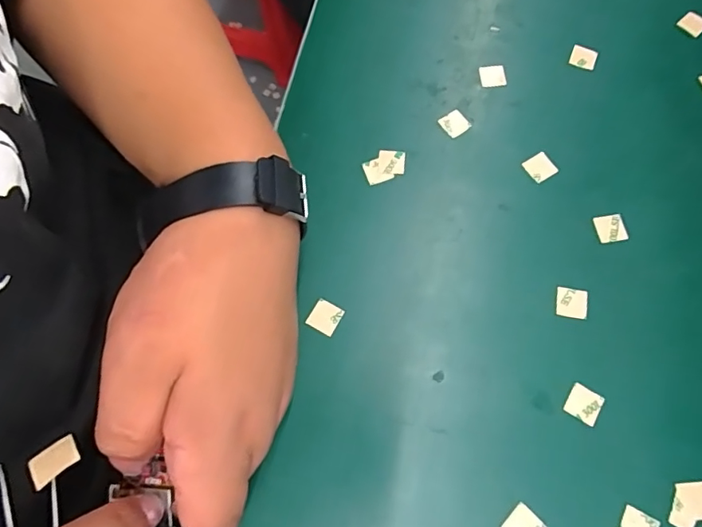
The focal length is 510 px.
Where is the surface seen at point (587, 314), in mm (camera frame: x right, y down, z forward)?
(124, 26, 264)

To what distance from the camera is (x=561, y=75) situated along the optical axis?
1.018 feet

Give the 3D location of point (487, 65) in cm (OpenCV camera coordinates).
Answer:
(8.7, -12.6, 31.3)

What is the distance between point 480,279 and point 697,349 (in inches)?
4.47

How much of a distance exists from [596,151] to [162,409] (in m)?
0.264

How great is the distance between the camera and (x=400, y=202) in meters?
0.291

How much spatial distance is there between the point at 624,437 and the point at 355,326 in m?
0.141

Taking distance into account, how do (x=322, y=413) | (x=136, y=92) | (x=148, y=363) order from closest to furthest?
(x=148, y=363) < (x=136, y=92) < (x=322, y=413)

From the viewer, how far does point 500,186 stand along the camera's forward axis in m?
0.288

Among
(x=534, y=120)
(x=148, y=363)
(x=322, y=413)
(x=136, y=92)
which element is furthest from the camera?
(x=534, y=120)

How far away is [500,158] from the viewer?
0.293 meters

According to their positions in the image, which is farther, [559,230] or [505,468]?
[559,230]

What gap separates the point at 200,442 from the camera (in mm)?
189

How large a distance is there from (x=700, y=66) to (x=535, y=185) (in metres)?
0.139

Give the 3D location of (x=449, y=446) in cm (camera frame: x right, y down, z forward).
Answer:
(4.8, 8.8, 25.1)

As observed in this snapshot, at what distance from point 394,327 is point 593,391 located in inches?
4.07

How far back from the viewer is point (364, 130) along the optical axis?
30.5 cm

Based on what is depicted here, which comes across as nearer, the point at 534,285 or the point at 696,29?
the point at 534,285

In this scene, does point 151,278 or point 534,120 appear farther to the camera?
point 534,120

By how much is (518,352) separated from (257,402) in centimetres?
13.6

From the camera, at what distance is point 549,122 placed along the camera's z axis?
11.75 inches

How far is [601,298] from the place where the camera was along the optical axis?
266 millimetres

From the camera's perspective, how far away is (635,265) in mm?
271
